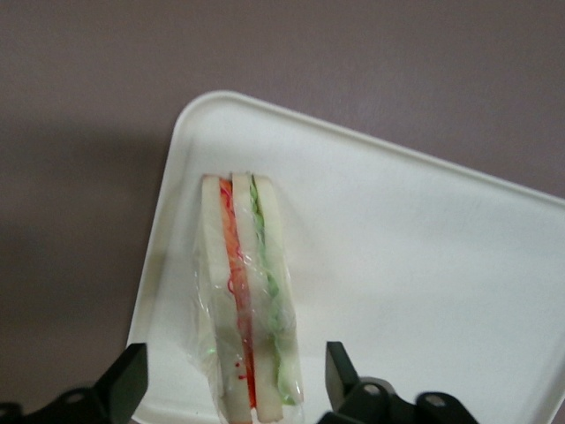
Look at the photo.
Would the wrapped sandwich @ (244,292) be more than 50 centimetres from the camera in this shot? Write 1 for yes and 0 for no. 0
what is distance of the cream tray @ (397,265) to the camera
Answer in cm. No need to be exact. 27 centimetres from the camera.
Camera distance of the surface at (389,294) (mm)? Approximately 276 millimetres.
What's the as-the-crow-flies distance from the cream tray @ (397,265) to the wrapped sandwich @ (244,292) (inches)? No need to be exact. My estimate is 5 inches.
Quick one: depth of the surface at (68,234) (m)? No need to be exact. I'd estimate 0.24 metres.
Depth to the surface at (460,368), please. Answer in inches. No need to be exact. It's roughly 12 inches from the lens.
